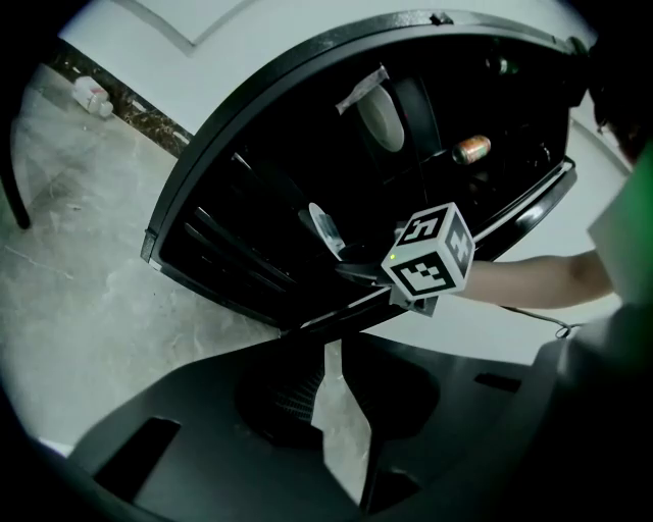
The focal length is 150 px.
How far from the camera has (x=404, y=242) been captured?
0.157m

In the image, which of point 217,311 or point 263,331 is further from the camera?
point 263,331

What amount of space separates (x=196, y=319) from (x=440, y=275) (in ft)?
1.298

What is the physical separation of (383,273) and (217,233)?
0.266 metres

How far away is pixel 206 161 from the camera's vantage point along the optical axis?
114 millimetres

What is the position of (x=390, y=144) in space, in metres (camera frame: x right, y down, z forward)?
(0.112, -0.212, 0.240)

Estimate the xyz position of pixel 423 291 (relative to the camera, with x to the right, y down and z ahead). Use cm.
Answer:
(10.2, 3.6, 15.2)

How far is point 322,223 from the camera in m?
0.298

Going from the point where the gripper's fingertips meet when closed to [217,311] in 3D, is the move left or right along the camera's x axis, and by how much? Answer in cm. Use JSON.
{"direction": "left", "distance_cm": 25.2}

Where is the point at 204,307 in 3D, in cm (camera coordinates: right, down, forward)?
(-26.0, 10.3, 26.2)

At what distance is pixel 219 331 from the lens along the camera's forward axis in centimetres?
26.7

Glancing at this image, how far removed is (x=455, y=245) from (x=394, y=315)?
0.210m

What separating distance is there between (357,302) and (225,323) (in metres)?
0.295

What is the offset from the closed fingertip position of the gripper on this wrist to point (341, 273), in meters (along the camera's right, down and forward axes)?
(0.010, -0.027, 0.140)

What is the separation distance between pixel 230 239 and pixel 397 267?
0.844ft

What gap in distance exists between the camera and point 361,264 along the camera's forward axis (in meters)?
0.229

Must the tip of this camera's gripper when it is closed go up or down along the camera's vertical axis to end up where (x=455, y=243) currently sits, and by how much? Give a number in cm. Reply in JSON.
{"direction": "up", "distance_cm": 6.7}

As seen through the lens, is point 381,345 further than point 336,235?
No

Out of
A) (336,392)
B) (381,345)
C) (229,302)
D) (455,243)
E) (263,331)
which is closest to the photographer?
(381,345)

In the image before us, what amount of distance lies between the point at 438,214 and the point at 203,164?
0.249m

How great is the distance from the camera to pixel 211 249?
0.244m

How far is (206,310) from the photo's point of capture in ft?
0.864

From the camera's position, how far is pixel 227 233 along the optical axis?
230 mm

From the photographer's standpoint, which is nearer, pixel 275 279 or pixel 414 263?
pixel 414 263

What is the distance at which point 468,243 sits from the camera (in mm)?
135

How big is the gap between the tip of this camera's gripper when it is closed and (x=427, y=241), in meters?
0.108

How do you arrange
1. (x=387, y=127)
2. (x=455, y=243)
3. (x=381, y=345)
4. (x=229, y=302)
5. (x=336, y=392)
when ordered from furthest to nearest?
(x=336, y=392) > (x=229, y=302) > (x=387, y=127) > (x=455, y=243) > (x=381, y=345)
